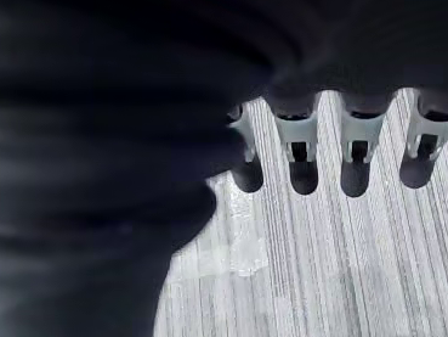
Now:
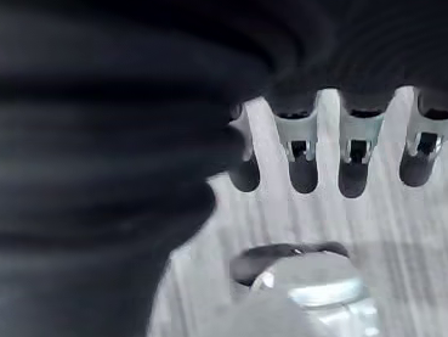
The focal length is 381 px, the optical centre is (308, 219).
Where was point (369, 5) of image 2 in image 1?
on the gripper
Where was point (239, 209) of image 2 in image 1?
[428, 240]
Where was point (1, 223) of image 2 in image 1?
on the gripper
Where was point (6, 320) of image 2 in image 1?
on the gripper
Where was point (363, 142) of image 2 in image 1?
on the gripper
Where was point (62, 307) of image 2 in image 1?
on the gripper
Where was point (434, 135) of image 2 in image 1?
on the gripper
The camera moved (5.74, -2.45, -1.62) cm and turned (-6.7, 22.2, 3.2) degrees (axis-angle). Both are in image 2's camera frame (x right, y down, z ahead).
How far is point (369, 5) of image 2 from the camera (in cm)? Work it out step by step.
In image 1: it moves with the camera, so can't triangulate
Depth by eye ~ 6.6 cm
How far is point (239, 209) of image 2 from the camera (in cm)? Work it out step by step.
In image 1: (428, 240)
Lens distortion: small
Without the rotation = (428, 240) rotated by (6.7, -22.2, -3.2) degrees = (276, 193)
Shift in x = 276 - 239 = 37 px
Pixels from centre = 276 - 308 = -32 px
Depth = (focal length * move right - pixels from centre * move ahead) / shift = (381 * 5.74 - (-32) * (-1.62)) / 37 = (2186.94 - 51.84) / 37 = 2135.1 / 37 = 57.7 cm
